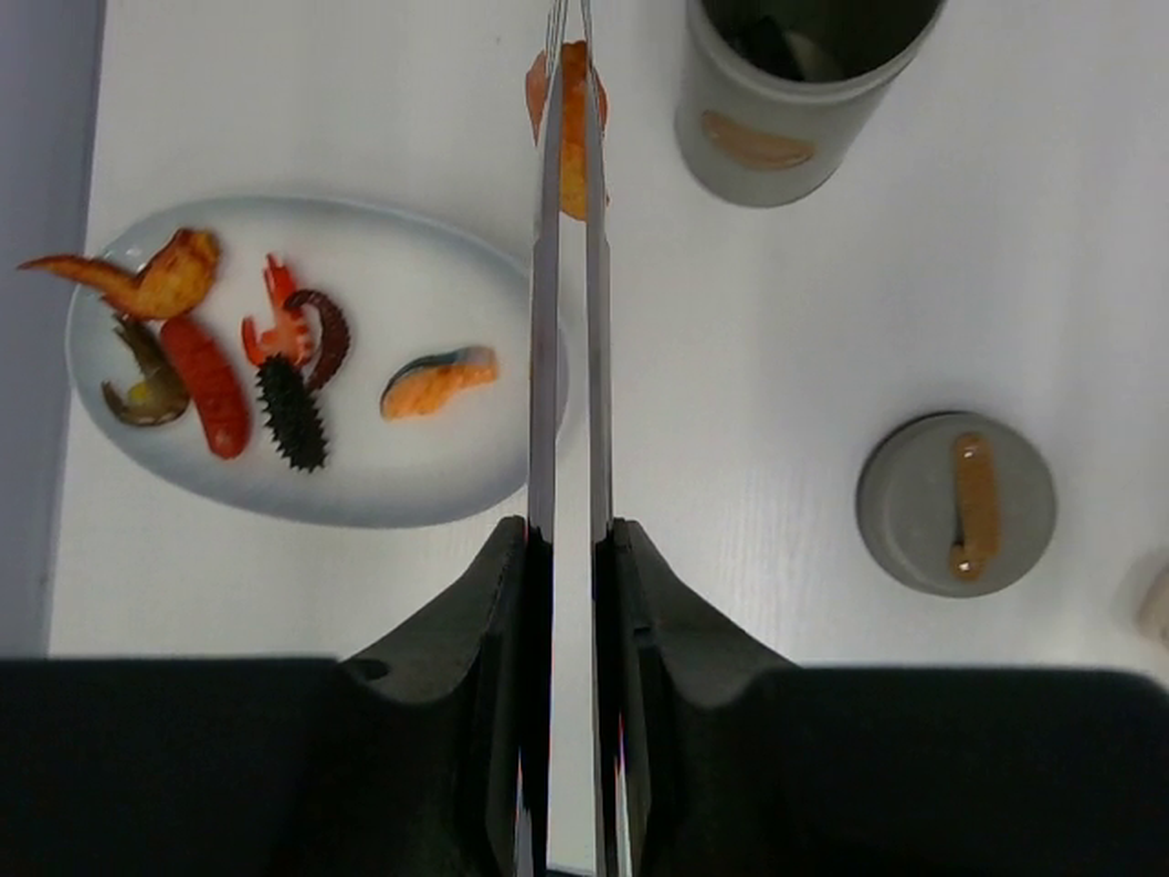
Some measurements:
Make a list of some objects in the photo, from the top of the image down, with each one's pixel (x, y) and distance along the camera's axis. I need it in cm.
1. gray canister: [775, 95]; 28.2 cm
2. white oval plate: [408, 285]; 44.1 cm
3. brown tentacle toy: [335, 342]; 43.5 cm
4. gray round lid: [950, 505]; 39.7 cm

